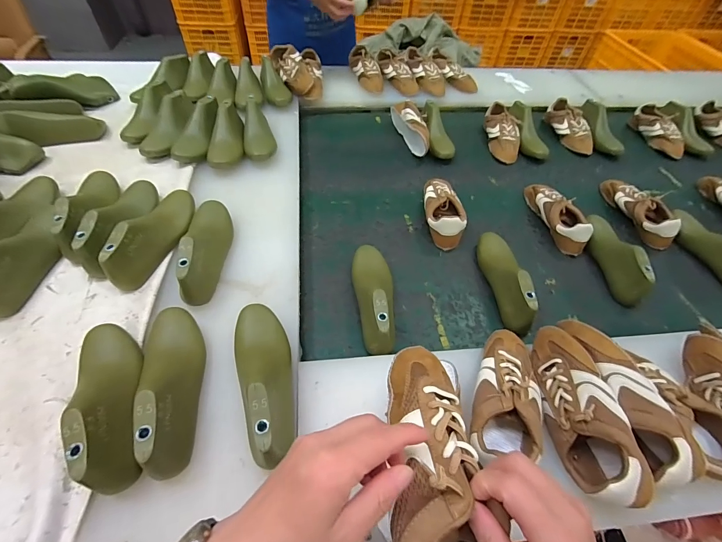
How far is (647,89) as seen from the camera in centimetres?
121.5

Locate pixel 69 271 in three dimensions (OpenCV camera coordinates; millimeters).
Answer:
(-518, 2, 599)

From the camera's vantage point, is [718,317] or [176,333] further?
[718,317]

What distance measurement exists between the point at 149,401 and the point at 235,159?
58.3 cm

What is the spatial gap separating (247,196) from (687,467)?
0.811 metres

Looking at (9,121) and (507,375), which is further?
(9,121)

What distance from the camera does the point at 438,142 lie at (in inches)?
36.79

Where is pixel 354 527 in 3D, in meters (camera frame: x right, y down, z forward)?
(-0.003, 0.142, 0.187)

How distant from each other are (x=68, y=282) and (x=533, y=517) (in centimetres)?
73.4

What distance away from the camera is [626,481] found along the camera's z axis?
37.1 cm

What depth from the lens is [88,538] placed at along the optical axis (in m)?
0.373

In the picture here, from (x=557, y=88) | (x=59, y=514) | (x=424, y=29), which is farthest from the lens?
(x=424, y=29)

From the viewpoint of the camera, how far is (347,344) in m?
0.588

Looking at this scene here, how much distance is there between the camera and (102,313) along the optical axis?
0.558m

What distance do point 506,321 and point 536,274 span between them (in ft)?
0.522

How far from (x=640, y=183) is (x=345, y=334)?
36.85 inches

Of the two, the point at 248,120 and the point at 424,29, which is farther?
the point at 424,29

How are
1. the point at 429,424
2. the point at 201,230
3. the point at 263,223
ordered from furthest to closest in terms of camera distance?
the point at 263,223 > the point at 201,230 > the point at 429,424

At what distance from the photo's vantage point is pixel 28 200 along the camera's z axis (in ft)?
2.154

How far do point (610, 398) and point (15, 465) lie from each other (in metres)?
0.743

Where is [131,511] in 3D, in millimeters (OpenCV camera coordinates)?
(-266, 279, 391)

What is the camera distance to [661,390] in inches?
17.82

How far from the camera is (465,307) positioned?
648 mm
